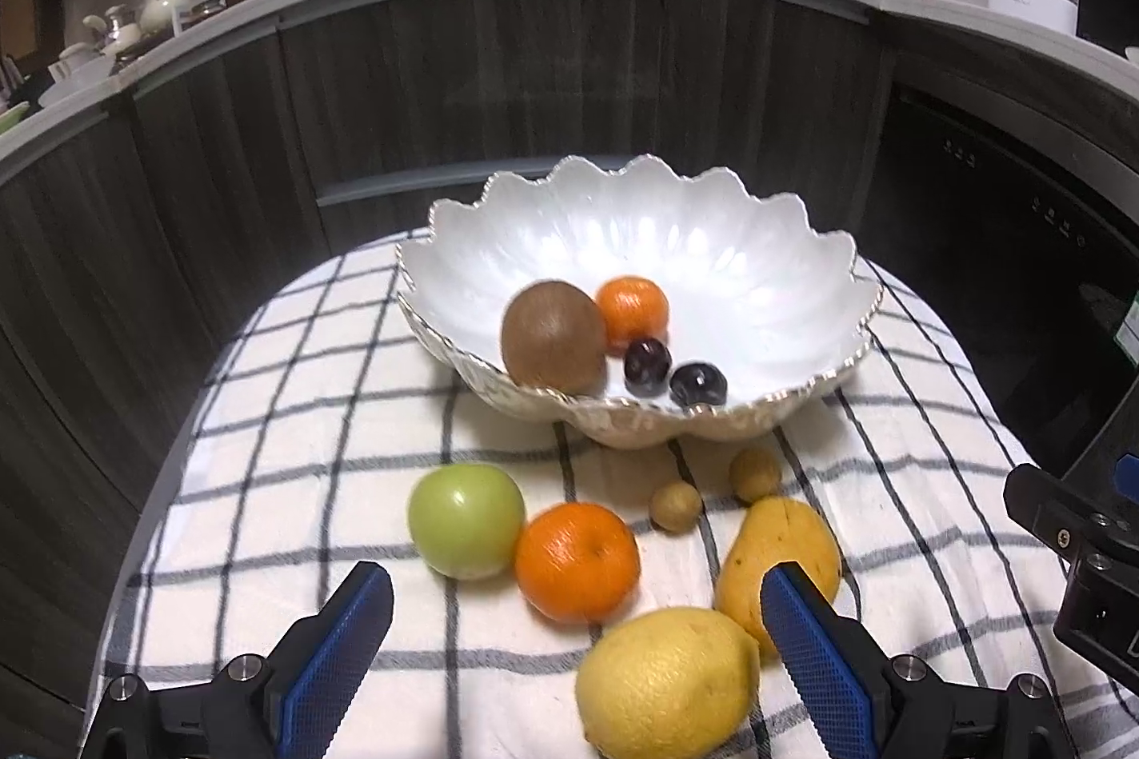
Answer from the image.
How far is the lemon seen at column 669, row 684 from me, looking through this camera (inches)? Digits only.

4.9

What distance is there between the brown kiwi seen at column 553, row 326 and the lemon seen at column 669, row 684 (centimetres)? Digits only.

16.9

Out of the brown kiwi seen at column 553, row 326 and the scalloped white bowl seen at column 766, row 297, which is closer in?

brown kiwi

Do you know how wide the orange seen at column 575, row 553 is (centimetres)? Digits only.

4.6

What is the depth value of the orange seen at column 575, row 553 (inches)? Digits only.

6.8

